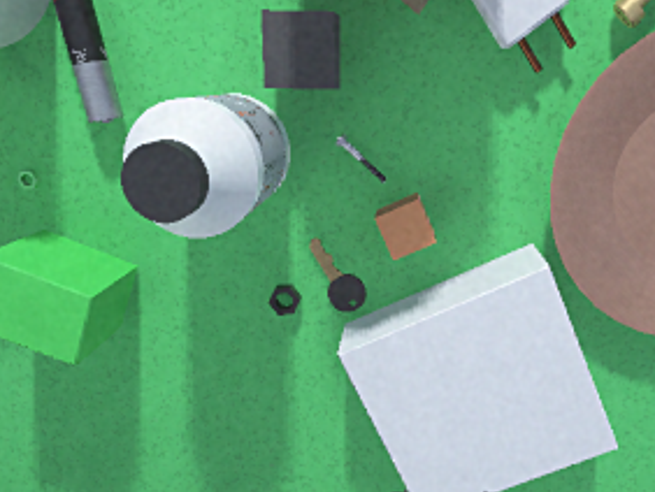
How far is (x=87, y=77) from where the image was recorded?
37.9 centimetres

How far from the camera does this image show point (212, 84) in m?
0.39

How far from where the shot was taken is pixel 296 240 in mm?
404

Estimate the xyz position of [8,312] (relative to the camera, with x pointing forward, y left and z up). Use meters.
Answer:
(0.364, 0.160, -0.035)

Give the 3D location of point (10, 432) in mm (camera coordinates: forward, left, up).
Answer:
(454, 204, -123)

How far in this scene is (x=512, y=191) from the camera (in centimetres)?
38.5

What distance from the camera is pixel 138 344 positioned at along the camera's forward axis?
43.0 cm

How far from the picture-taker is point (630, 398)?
0.40m

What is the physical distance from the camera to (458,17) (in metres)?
0.37

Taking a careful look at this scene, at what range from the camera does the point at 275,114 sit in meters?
0.39

